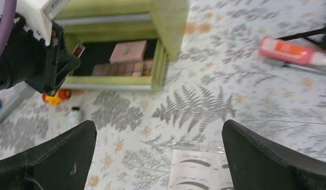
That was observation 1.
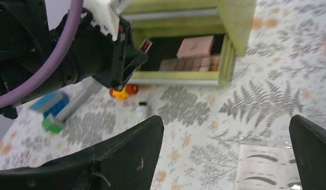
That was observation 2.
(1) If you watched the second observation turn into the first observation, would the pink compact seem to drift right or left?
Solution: left
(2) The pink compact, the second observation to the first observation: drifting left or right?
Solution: left
